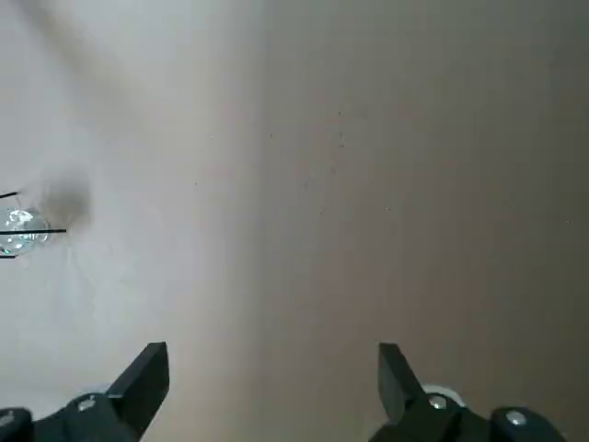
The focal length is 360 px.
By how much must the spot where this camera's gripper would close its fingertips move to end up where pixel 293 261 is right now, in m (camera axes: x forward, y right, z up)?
(0.472, 0.004, -0.015)

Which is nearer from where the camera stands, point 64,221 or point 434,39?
point 434,39

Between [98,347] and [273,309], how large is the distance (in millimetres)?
331

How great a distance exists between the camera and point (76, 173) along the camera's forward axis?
0.630m

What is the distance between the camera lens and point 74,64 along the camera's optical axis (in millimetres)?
617

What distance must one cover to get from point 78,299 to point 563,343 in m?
0.871

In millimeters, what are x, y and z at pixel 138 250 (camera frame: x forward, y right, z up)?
(635, -281, -51)

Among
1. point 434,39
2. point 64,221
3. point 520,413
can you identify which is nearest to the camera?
point 520,413

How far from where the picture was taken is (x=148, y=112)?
619 millimetres

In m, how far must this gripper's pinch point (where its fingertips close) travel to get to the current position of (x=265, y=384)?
0.545

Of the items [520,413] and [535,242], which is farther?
[535,242]

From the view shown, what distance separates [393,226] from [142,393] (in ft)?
1.809

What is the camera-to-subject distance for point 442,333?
62.8 cm

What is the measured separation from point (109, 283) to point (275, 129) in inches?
16.02

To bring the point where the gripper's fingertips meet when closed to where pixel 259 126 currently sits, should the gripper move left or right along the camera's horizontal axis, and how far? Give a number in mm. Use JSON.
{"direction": "left", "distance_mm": 53}

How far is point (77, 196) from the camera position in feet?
2.075

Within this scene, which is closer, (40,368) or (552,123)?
(552,123)

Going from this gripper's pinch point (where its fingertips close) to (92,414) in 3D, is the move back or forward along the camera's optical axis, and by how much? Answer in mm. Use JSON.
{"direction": "back", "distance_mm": 65}

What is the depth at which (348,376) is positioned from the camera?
638mm

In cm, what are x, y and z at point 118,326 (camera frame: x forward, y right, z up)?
(64.6, -32.4, -19.0)

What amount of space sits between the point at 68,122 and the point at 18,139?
0.096 m

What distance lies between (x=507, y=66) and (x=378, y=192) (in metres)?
0.301

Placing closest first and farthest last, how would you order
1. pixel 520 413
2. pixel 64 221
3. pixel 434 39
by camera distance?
pixel 520 413, pixel 434 39, pixel 64 221

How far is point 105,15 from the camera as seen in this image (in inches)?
23.99

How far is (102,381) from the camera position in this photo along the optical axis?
65.4cm

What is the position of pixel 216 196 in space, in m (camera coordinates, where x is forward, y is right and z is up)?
(0.625, -0.138, 0.045)

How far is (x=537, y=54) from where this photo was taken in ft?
1.942
